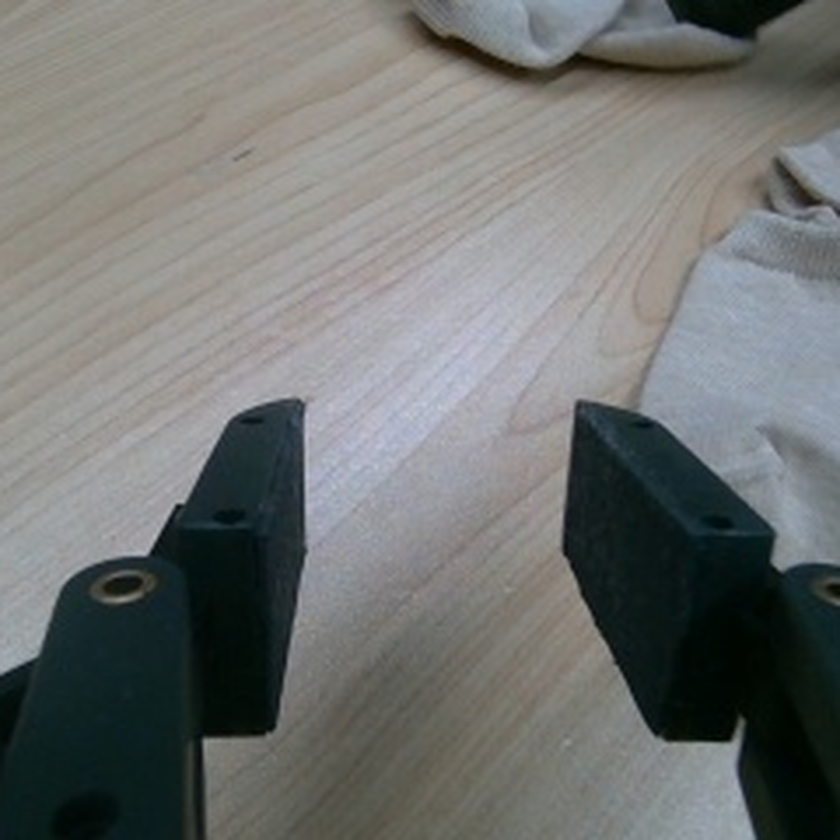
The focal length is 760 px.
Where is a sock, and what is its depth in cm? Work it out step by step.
Location: (516, 43)
Edges: (442, 35), (729, 35)
Apparent size = 729 - 442 = 287 px
Actual size: about 8.5 cm
Distance from the camera = focal length * actual size / apparent size = 760 * 8.5 / 287 = 22.5 cm
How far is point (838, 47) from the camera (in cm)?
24.1
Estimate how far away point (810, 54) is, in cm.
23.8
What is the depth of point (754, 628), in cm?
7.0
